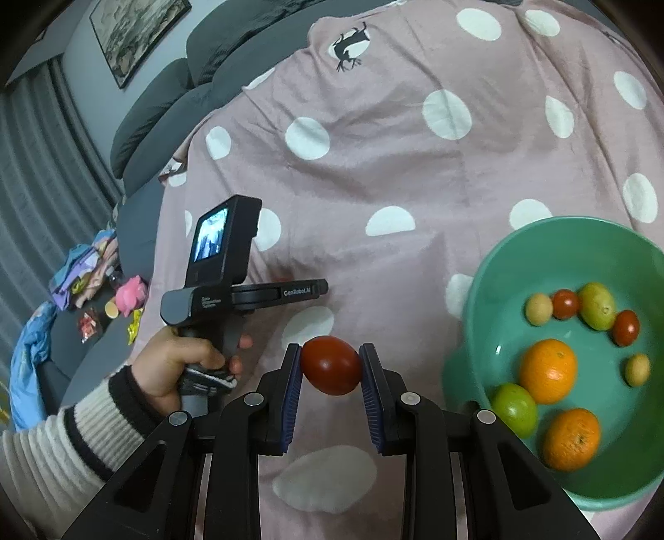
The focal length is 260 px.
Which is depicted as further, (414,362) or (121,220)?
(121,220)

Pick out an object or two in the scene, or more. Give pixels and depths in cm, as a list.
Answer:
- larger red tomato (331, 366): 10.8 cm
- green bowl (477, 291): 13.5 cm

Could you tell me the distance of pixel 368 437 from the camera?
6.47 inches

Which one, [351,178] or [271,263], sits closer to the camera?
[351,178]

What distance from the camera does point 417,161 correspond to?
0.305 meters

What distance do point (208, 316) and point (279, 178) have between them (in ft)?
0.941

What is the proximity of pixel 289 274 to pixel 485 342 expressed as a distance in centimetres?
28.0

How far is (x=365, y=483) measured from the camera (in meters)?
0.120

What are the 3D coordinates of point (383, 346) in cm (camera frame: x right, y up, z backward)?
(4.9, -5.7, -23.0)

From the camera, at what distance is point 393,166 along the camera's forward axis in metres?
0.317

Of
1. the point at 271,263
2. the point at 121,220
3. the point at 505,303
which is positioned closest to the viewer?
the point at 505,303

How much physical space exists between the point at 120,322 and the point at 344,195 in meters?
0.823

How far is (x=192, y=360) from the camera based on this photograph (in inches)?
6.94

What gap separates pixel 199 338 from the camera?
0.604ft

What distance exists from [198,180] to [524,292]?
533 millimetres

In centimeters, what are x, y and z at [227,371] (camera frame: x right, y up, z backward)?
(-9.0, -7.5, -20.0)

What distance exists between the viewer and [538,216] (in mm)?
249

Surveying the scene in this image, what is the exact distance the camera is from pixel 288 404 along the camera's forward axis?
0.081 m
